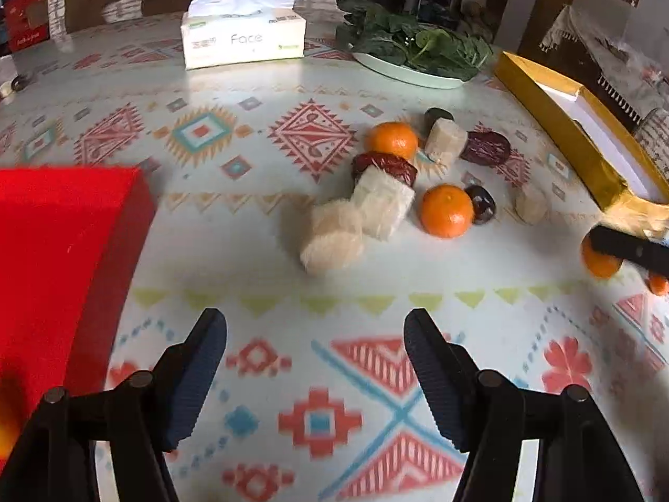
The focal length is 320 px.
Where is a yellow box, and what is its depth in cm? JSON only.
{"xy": [572, 140], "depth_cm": 28.4}
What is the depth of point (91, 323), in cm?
11.6
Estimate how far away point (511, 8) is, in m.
2.032
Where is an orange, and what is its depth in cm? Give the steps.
Location: (446, 212)
Endpoints: (446, 184), (446, 238)
Size in the image = 238 - 184 = 54 px
Actual size: about 3.3 cm
Depth = focal length * actual size / size in the image = 320 * 3.3 / 54 = 19.6 cm
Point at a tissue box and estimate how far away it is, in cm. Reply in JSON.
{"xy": [268, 34], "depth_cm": 30.8}
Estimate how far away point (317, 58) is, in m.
0.358
